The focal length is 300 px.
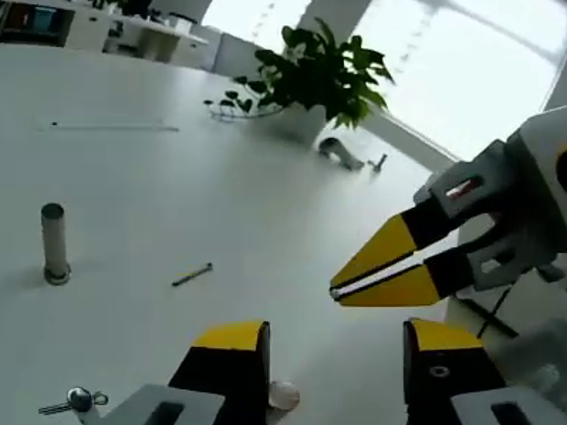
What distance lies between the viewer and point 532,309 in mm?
1585

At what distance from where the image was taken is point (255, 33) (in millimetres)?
3060

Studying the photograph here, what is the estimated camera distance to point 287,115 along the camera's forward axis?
33.65 inches

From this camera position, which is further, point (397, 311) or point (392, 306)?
point (397, 311)

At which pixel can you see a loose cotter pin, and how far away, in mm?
[193, 275], 278 mm

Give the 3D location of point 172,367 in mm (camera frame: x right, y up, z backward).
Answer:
(-85, -113, -190)

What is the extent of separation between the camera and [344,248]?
453 mm

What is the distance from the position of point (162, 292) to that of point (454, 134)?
241.1 cm

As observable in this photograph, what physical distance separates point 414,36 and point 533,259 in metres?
2.63

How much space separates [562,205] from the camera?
105 millimetres

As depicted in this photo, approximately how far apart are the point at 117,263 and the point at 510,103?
8.349ft

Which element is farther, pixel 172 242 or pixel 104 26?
pixel 104 26

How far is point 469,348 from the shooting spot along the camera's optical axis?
76mm

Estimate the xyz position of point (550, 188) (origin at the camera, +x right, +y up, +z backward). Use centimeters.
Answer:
(13.6, 1.0, -11.0)

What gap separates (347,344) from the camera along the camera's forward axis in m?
0.28

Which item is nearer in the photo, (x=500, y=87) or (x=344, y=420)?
(x=344, y=420)

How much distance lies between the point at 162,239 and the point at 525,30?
276.1cm

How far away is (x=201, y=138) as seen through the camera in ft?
1.85
